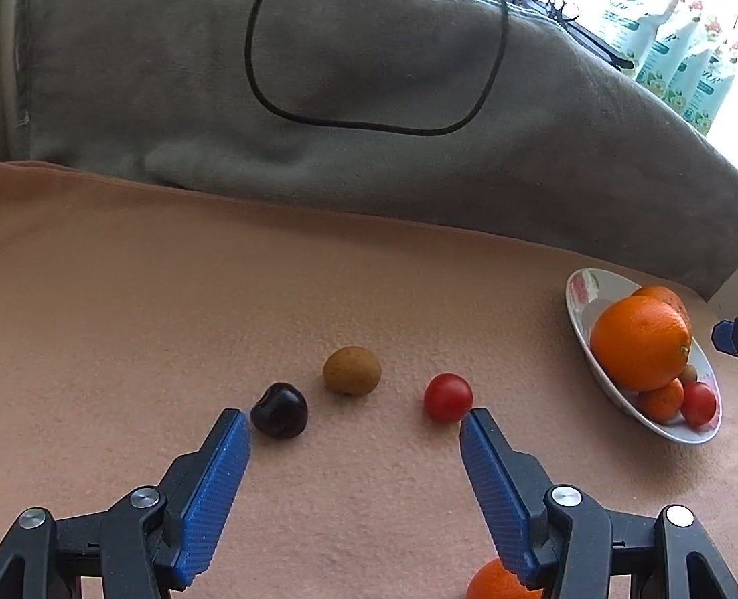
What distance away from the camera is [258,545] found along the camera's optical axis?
0.451 ft

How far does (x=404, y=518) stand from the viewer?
163 millimetres

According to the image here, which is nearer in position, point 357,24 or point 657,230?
point 357,24

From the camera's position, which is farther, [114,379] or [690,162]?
[690,162]

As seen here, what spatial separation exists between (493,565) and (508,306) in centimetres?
19.9

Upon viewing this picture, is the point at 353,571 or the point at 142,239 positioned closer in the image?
the point at 353,571

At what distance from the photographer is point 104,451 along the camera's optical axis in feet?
0.463

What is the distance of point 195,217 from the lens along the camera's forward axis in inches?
10.39

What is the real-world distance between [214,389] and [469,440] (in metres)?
0.127

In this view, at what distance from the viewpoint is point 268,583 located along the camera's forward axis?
0.415 ft

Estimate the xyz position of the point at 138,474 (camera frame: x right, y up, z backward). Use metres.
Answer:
(-0.095, -0.073, -0.140)

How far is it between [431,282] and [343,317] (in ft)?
0.262

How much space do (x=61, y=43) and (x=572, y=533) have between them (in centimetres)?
35.3

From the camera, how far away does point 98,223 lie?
233mm

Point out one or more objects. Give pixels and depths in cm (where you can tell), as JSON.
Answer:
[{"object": "grey blanket", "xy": [331, 64], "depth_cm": 22.2}, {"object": "red cherry tomato", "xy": [449, 397], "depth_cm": 19.8}, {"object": "brown longan", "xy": [352, 370], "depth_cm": 19.4}, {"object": "black cable", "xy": [363, 126]}, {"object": "dark cherry", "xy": [280, 410], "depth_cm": 16.9}, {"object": "peach cloth", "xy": [95, 332], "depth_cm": 18.0}]

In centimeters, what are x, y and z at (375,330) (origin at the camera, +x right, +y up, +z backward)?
(0.4, -1.8, -24.1)

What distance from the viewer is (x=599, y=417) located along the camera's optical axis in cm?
23.9

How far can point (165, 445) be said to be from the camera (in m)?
0.154
